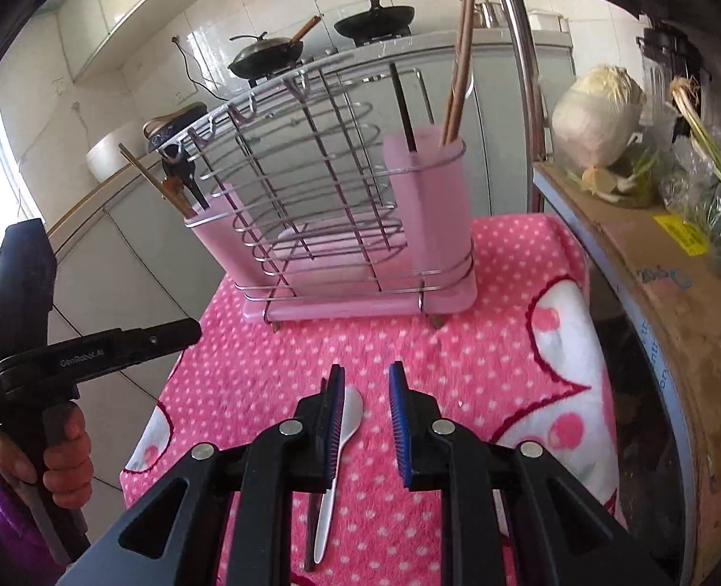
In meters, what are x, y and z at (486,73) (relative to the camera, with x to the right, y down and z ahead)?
(0.376, -0.666, 0.640)

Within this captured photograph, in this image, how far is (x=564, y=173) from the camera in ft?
1.123

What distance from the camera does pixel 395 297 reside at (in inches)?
10.63

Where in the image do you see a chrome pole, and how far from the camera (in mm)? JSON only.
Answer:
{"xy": [526, 88], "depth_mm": 330}

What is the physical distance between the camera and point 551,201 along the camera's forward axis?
14.93 inches

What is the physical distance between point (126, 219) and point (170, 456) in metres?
0.890

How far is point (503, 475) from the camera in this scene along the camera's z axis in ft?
0.200

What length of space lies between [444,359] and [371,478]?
0.121 m

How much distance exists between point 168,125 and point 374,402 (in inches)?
49.02

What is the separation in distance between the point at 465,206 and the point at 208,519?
0.229 metres

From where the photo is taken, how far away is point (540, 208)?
18.65 inches

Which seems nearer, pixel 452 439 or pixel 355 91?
pixel 452 439

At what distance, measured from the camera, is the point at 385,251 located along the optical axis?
316 mm

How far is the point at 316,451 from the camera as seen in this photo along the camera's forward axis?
0.074 metres

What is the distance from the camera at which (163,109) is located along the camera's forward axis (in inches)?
47.25

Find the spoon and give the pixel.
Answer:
(348, 418)

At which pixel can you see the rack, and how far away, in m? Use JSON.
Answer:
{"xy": [317, 183], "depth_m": 0.984}

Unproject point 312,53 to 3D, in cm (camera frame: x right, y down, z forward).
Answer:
(-23.8, -115.0, 104.1)

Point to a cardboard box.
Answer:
(673, 278)

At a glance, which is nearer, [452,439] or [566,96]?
[452,439]

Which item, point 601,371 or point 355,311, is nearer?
point 601,371
